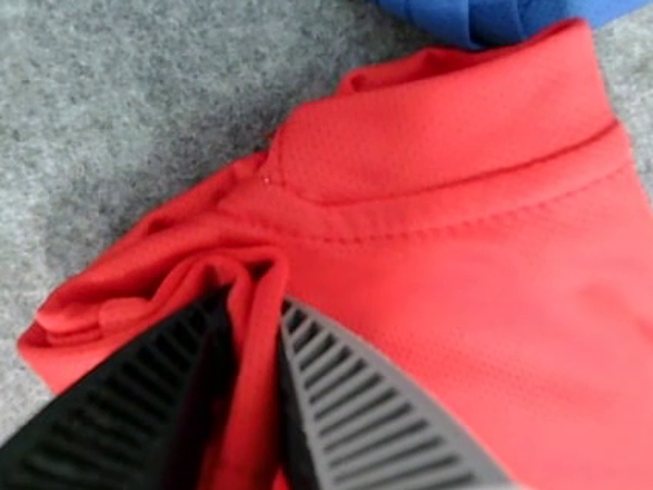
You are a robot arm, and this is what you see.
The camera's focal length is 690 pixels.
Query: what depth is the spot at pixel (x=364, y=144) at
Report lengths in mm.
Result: 118
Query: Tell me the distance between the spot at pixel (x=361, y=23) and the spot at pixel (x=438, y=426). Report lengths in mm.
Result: 78
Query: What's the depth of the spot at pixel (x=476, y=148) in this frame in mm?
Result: 118
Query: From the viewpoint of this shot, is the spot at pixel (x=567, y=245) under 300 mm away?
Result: yes
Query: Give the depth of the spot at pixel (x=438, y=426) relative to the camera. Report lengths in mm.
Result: 94
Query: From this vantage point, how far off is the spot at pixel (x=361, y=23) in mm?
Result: 134
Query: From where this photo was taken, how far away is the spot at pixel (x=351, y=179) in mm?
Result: 119
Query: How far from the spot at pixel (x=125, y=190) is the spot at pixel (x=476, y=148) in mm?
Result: 66
